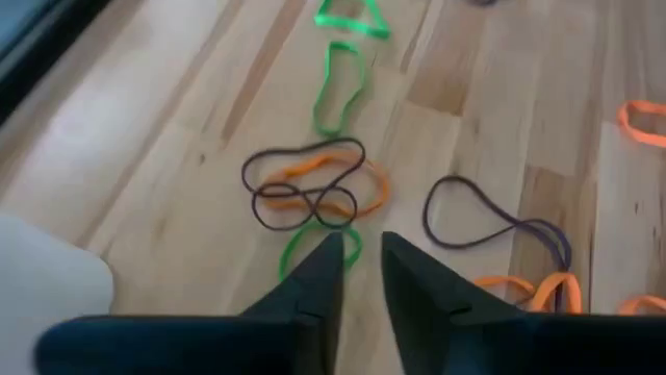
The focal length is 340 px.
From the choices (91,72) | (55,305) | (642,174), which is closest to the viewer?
(55,305)

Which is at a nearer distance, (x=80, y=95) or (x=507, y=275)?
(x=507, y=275)

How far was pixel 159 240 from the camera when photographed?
0.186 metres

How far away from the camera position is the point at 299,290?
6.7 centimetres

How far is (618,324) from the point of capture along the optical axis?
0.035 meters

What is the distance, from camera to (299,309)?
0.059 m

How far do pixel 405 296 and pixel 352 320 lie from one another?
10.1cm

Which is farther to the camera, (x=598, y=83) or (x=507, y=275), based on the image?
(x=598, y=83)

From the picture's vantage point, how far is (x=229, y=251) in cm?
18.4

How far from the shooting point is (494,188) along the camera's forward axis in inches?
7.90

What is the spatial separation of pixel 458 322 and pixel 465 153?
0.171m

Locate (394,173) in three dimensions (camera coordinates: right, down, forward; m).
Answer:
(0.036, -0.010, 0.203)

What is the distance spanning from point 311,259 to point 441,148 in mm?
153

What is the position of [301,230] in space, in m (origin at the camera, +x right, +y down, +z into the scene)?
(-0.019, 0.022, 0.189)

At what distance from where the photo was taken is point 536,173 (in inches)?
8.05

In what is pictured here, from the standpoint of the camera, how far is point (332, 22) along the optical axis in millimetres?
247

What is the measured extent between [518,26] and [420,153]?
138 mm
